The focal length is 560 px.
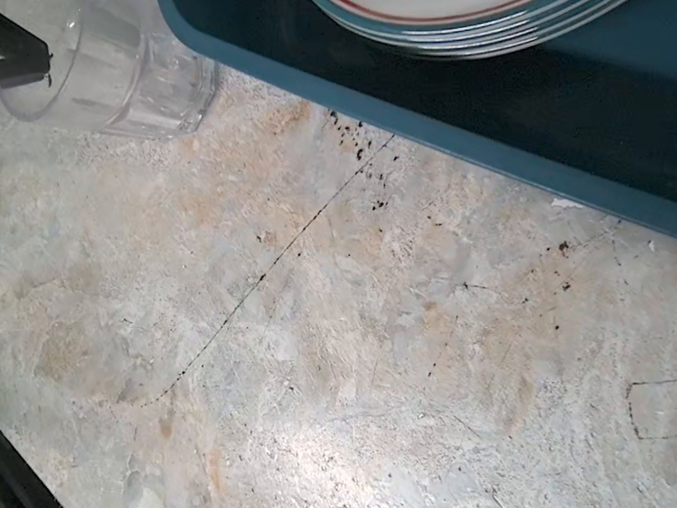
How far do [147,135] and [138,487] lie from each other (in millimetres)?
197

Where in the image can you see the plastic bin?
(411, 88)

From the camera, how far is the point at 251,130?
310 millimetres

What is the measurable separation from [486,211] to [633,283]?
0.059m

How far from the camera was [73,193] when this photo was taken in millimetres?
379

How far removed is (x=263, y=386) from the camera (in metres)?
0.288

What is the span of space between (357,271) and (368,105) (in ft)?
0.310

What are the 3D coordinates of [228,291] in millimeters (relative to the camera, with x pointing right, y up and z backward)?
(-61, -20, -305)

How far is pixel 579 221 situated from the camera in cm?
22.9

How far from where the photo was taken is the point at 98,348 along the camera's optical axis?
0.352 meters

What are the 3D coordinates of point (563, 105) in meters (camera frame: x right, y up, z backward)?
(0.085, 0.052, -0.232)

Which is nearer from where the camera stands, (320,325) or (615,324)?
(615,324)

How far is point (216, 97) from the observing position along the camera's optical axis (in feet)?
1.061

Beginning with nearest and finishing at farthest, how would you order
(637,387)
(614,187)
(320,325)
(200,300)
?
1. (614,187)
2. (637,387)
3. (320,325)
4. (200,300)

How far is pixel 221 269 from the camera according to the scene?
309mm

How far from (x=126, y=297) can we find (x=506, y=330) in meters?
0.228

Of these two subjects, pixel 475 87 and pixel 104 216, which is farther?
pixel 104 216

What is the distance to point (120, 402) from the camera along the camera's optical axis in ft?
1.104
